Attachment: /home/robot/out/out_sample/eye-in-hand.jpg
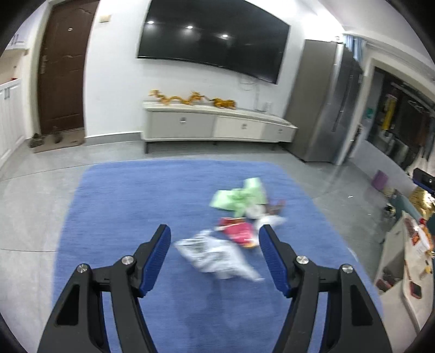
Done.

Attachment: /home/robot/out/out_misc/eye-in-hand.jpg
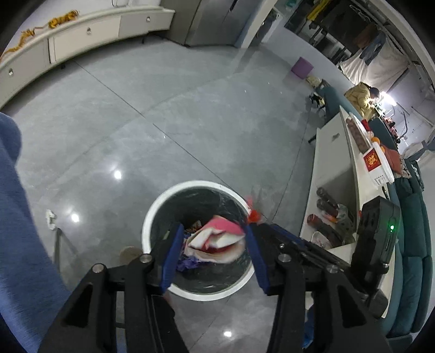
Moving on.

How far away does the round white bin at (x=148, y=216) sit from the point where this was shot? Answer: 29 centimeters
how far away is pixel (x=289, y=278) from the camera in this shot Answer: 6 centimeters
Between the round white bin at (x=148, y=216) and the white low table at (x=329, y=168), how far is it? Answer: 79 centimeters
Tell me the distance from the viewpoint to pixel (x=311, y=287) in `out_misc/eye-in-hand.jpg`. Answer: 6 centimeters
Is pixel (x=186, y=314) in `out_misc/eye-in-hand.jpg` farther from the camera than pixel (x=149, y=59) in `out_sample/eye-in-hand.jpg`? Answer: no
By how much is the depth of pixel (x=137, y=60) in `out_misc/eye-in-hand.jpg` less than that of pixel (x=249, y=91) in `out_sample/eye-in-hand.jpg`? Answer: 79 centimeters
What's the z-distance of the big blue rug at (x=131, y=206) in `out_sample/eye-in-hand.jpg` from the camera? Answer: 29 centimeters
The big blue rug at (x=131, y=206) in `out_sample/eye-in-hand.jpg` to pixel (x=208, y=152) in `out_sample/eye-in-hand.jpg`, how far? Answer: 134 centimeters
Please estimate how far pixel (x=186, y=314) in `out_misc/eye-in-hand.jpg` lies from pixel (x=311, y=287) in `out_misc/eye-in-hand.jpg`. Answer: 55 centimeters
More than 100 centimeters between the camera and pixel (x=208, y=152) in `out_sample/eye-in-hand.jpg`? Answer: yes
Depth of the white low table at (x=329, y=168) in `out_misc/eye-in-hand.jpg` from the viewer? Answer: 67 centimeters
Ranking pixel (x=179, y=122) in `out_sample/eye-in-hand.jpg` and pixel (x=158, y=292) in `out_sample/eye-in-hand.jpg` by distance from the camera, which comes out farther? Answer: pixel (x=179, y=122) in `out_sample/eye-in-hand.jpg`
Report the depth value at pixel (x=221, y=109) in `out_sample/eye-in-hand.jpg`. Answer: 150 centimeters
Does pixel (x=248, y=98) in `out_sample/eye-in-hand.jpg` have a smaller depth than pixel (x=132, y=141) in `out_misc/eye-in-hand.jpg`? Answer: no
